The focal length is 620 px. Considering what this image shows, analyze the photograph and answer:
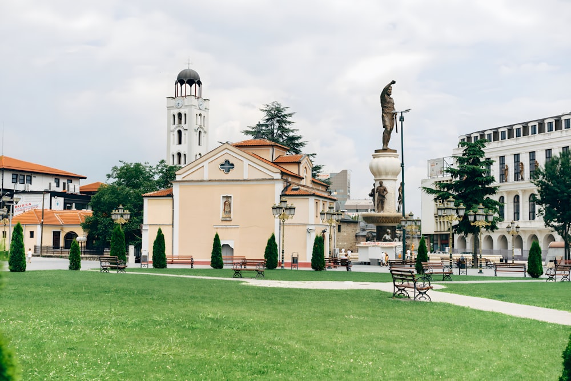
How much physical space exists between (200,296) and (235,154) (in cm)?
3186

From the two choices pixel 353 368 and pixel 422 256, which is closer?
pixel 353 368

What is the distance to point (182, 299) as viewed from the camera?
15.3m

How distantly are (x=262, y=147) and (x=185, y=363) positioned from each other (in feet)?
145

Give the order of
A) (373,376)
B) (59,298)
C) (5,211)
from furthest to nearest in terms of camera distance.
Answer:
(5,211) → (59,298) → (373,376)

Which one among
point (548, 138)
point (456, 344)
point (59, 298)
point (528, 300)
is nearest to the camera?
point (456, 344)

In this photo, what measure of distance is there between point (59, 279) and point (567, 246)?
143 feet

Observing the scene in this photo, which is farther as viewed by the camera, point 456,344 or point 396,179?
point 396,179

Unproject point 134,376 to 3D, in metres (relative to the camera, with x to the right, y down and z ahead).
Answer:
(-1.88, 2.31, 7.68)

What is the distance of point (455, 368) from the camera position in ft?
27.9

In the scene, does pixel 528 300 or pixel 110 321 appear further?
pixel 528 300

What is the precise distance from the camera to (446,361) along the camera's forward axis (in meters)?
8.91

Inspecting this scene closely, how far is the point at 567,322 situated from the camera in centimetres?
1289

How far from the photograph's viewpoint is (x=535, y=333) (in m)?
11.3

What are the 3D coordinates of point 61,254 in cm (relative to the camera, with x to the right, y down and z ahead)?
(-2242, 642, 6191)

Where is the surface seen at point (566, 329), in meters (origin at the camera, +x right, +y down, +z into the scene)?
(5.40, 2.66, 11.85)

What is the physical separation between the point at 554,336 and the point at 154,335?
23.0 ft

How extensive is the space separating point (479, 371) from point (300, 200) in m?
37.1

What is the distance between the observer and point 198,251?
47719 mm

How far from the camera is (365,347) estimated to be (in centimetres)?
967

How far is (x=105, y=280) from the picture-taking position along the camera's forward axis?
851 inches

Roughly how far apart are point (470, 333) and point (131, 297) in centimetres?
824

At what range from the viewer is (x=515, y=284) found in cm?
2411
